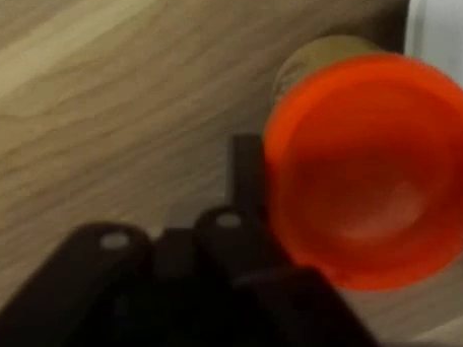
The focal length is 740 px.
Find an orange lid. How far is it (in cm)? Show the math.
Pixel: (379, 148)
Endpoints: (378, 54), (378, 289)
Apparent size = 289 - 54 = 235 px
True size: about 5.0 cm
Depth = focal length * true size / apparent size = 740 * 5.0 / 235 = 15.7 cm
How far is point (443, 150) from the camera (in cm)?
15.8
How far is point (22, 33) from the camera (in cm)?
22.9
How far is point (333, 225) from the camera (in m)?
0.16
